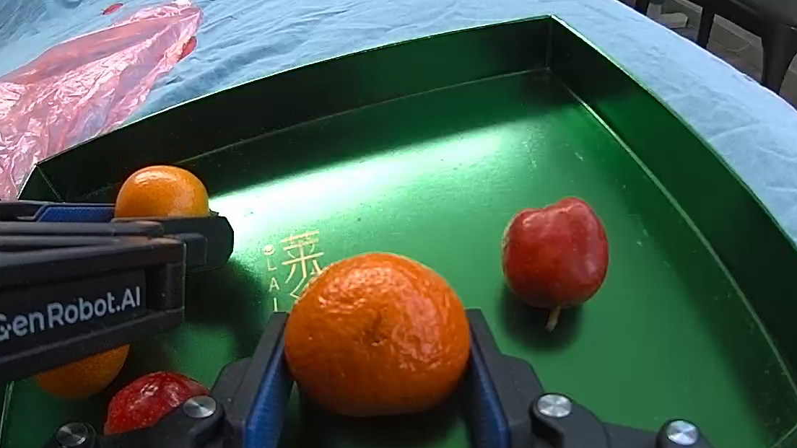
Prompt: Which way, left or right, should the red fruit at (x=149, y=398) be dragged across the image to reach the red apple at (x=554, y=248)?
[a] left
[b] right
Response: [b] right

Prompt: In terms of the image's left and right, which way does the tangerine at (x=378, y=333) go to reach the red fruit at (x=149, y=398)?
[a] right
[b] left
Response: [b] left

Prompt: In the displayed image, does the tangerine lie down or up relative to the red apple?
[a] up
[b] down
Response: [b] down

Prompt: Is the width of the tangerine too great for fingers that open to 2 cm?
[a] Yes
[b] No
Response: [a] Yes

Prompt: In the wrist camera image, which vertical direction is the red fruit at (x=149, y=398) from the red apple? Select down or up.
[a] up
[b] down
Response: [b] down

